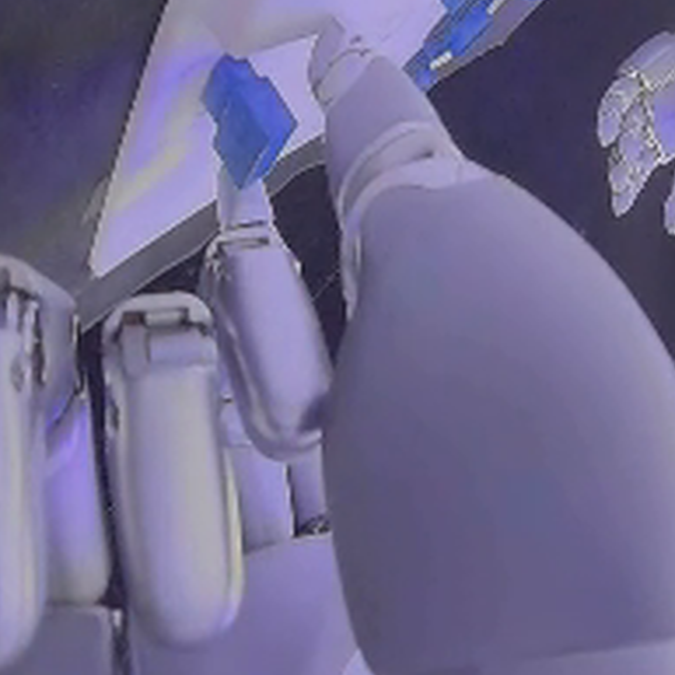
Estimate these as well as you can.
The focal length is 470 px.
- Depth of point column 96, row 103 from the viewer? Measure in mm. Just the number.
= 96
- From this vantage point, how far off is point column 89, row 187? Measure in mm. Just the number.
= 124
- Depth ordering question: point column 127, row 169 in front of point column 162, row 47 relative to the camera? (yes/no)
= no
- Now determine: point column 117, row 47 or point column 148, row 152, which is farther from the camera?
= point column 148, row 152
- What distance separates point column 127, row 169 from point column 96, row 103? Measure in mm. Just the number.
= 33
